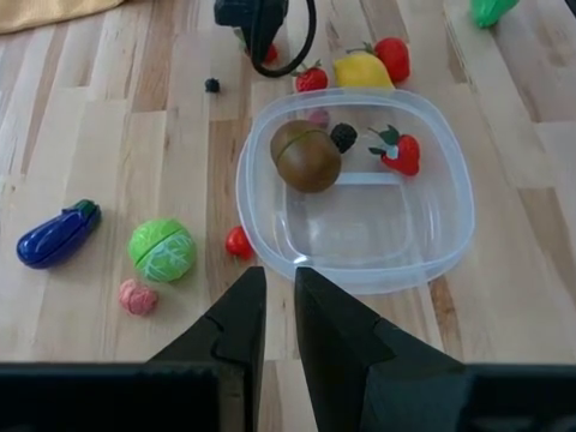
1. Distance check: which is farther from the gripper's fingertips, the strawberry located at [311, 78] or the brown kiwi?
the strawberry
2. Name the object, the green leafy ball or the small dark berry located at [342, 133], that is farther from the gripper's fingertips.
the small dark berry
